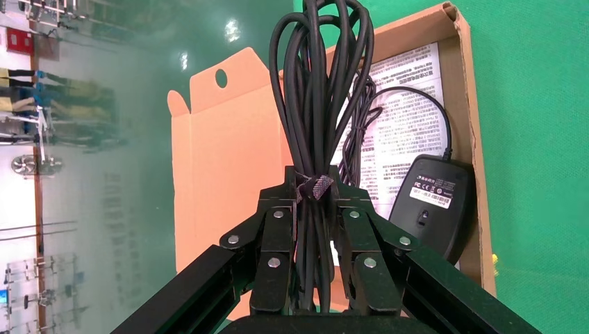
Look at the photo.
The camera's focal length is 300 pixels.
Q1. Could you tell me how far apart the white sheet seen at 406,104 and pixel 385,248 really are (mm)? Just the number.
A1. 188

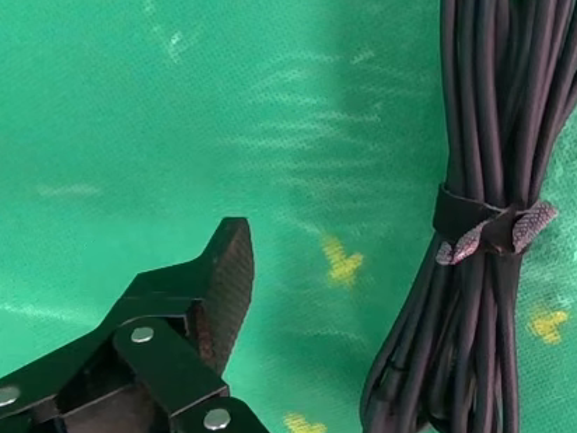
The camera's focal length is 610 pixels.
Q2. Could you tell me how far apart pixel 461,195 and the green cloth seen at 34,70 really are (mm)? Just the number.
A2. 125

